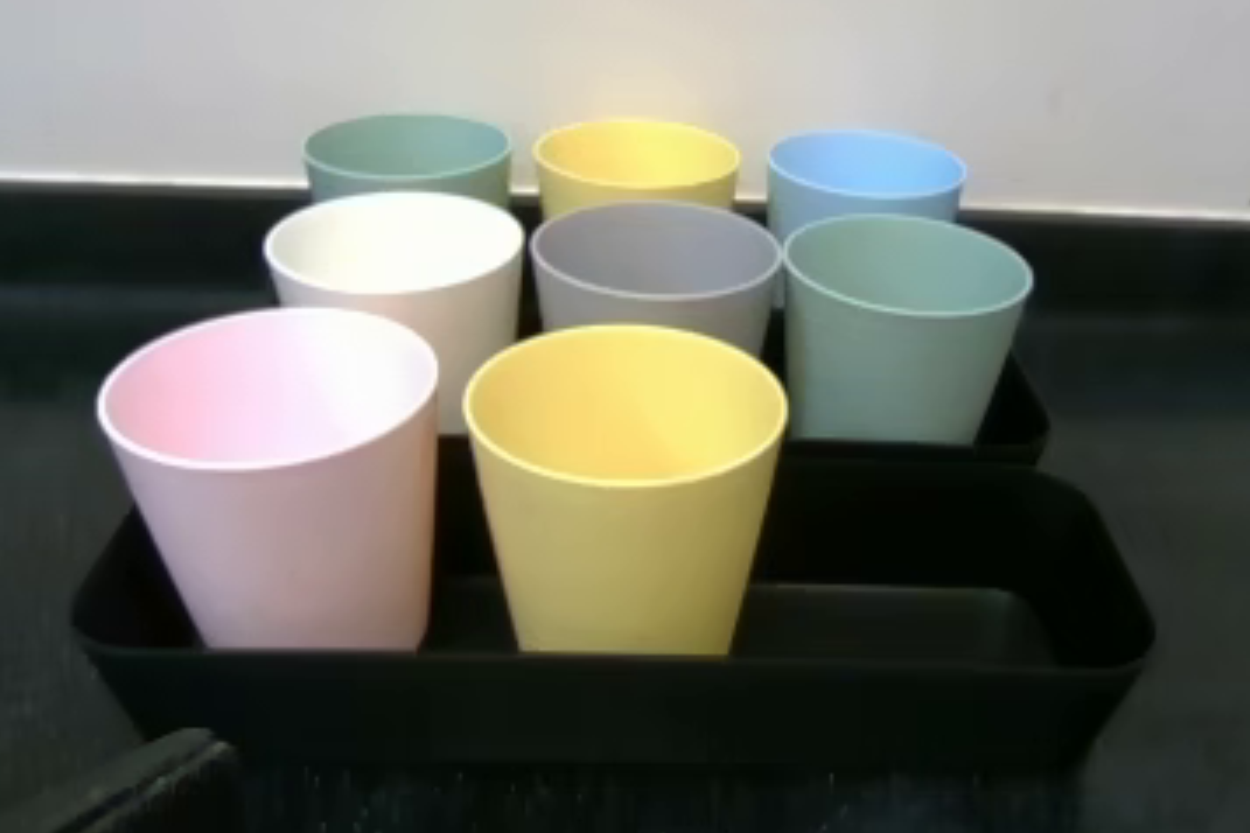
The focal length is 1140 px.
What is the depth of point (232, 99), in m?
0.457
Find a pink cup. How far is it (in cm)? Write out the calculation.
Position in the image: (264, 414)
Opposite edges: (262, 646), (269, 314)
Size in the image = √((269 − 262)² + (646 − 314)²) = 332 px
True size ≈ 8.7 cm
Depth = focal length × true size / size in the image = 1140 × 8.7 / 332 = 29.9 cm
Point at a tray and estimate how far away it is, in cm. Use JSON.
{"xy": [947, 624], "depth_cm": 33.9}
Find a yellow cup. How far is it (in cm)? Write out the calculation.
Position in the image: (628, 418)
Opposite edges: (626, 327), (626, 649)
Size in the image = 649 − 327 = 322 px
True size ≈ 8.1 cm
Depth = focal length × true size / size in the image = 1140 × 8.1 / 322 = 28.7 cm
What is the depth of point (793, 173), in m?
0.436
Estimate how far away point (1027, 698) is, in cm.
27.2
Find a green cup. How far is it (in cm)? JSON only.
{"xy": [894, 257], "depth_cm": 37.8}
